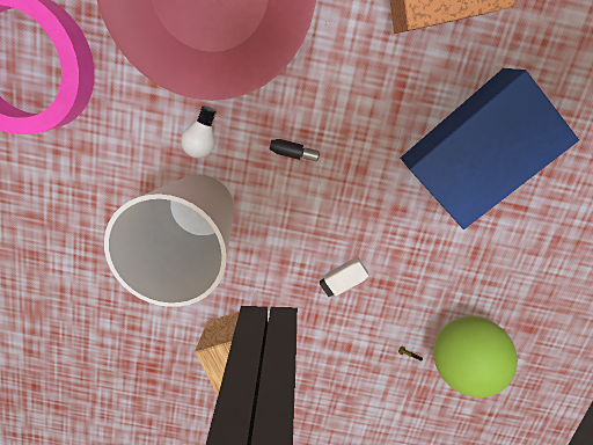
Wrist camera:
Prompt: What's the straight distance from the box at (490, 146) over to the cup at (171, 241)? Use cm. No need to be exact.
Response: 25

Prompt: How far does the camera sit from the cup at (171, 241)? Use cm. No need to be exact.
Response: 35

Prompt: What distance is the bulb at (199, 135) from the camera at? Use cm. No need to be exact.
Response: 33

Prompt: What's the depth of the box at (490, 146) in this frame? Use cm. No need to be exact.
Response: 30

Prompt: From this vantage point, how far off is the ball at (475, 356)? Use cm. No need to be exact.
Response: 34

